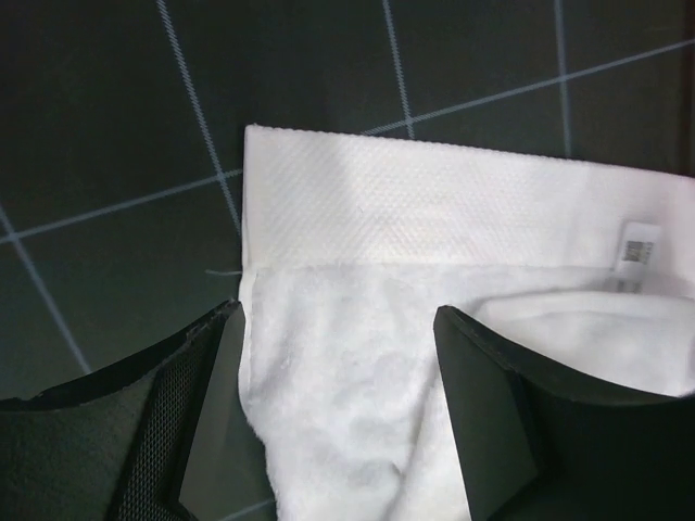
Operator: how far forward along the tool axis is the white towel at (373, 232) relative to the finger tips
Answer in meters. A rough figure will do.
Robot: 0.09
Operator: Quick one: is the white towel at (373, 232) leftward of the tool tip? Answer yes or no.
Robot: No
